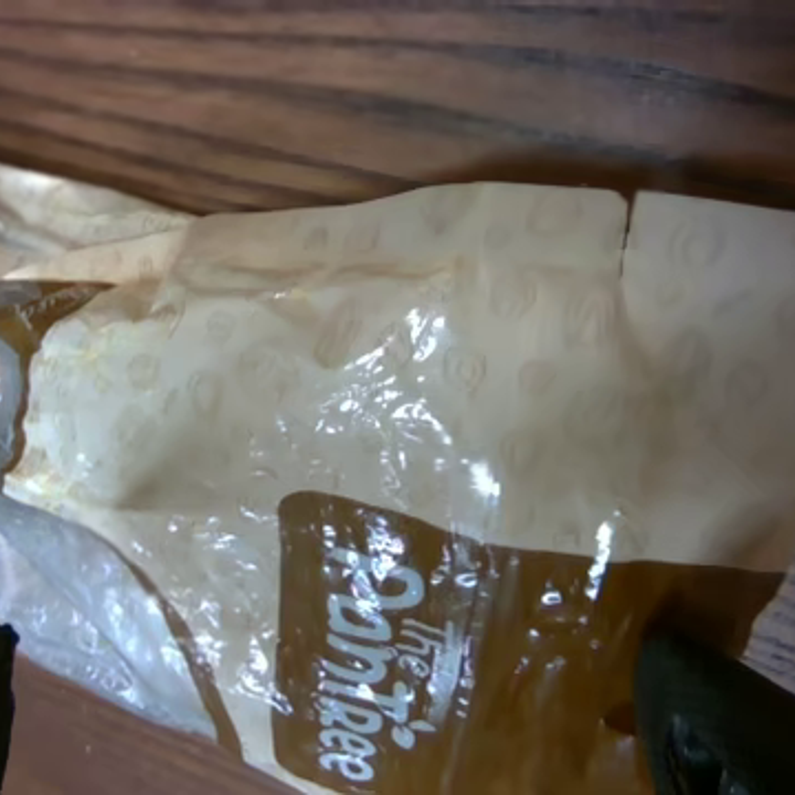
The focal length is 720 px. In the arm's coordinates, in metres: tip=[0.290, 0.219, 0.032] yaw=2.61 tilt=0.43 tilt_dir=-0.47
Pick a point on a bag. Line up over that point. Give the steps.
Bag: pixel (369, 442)
Where the gripper would land: (373, 602)
Offset right in the image ≈ -0.003 m
Offset up in the image ≈ 0.024 m
Image right, in the arm's axes = (cos(yaw), sin(yaw)) = (cos(2.61), sin(2.61)) = (-0.862, 0.507)
Image up, in the arm's axes = (-sin(yaw), cos(yaw)) = (-0.507, -0.862)
Move = offset right × image right + offset up × image up = -0.003 × (-0.862, 0.507) + 0.024 × (-0.507, -0.862) = (-0.010, -0.022) m
New position = tip + move = (0.290, 0.219) + (-0.010, -0.022) = (0.280, 0.197) m
Length of the move = √((-0.010)² + (-0.022)²) = 0.024 m
Already lined up (within 0.02 m)? 0.024 ≥ 0.02, so no
